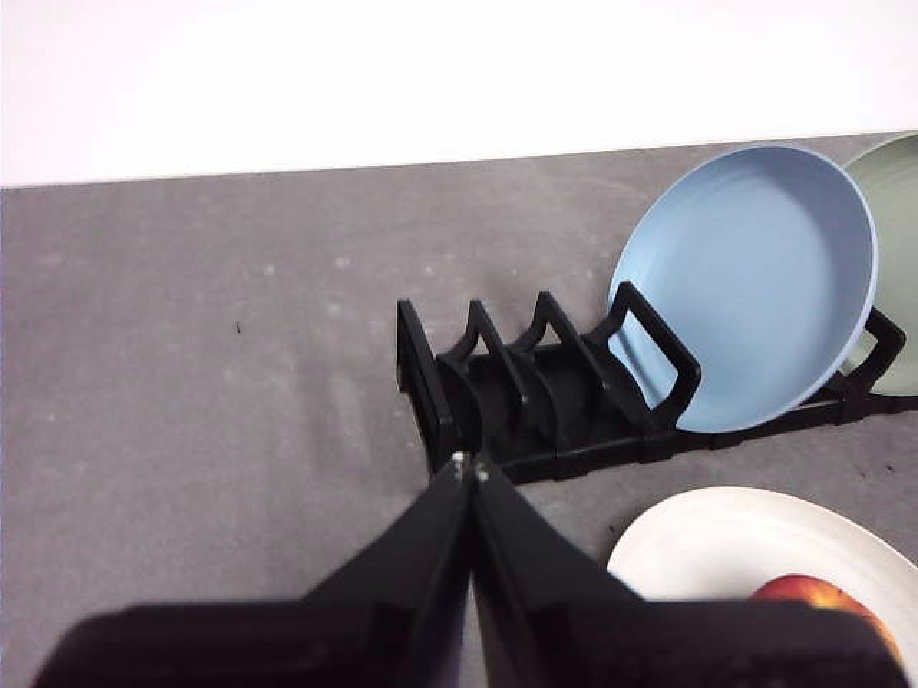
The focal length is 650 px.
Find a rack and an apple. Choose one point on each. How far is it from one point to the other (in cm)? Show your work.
Rack: pixel (560, 412), depth ≈ 44.1 cm
Apple: pixel (811, 584), depth ≈ 31.1 cm
Difference across the image ≈ 12.1 cm
Depth difference = 44.1 - 31.1 = 13.0 cm
Total distance = sqrt(difference across the image^2 + depth difference^2) = sqrt(12.1^2 + 13.0^2) = 17.8 cm
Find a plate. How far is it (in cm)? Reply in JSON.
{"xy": [753, 257], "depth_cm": 44.9}
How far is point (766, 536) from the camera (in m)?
0.386
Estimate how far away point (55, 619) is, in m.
0.333
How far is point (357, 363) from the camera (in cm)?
49.9
